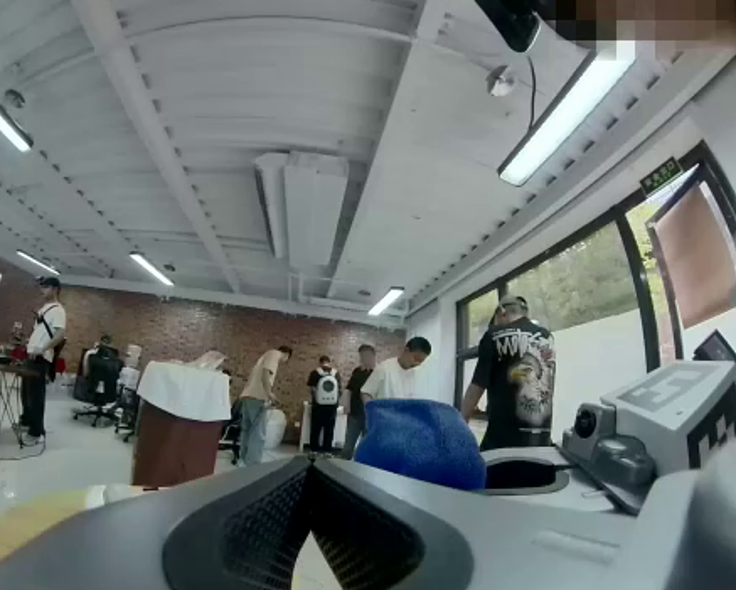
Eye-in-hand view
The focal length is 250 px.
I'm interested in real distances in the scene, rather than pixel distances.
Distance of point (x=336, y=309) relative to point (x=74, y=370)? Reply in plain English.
Point (x=336, y=309) lies at a distance from point (x=74, y=370) of about 18.1 feet.
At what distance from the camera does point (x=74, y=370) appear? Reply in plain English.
The distance between the lens and point (x=74, y=370) is 9.1 feet.
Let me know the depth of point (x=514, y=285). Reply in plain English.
From the viewpoint of this photo, point (x=514, y=285) is 9.9 feet away.
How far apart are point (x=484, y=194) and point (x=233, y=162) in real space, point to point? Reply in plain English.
The segment joining point (x=484, y=194) and point (x=233, y=162) has a length of 7.7 feet.
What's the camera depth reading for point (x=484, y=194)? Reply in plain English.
The z-distance from the camera to point (x=484, y=194) is 7.9 feet.
